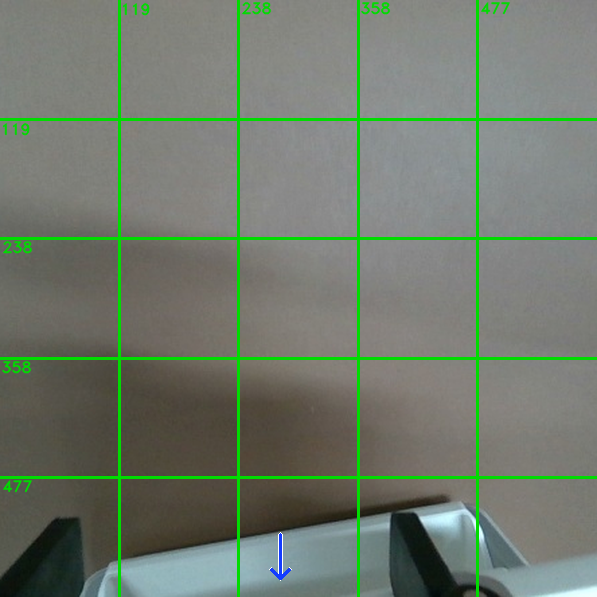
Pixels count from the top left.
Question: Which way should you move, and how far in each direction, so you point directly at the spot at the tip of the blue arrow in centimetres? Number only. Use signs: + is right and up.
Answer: 1.6, -12.4

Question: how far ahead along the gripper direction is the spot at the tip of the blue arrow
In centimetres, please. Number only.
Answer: 17.8

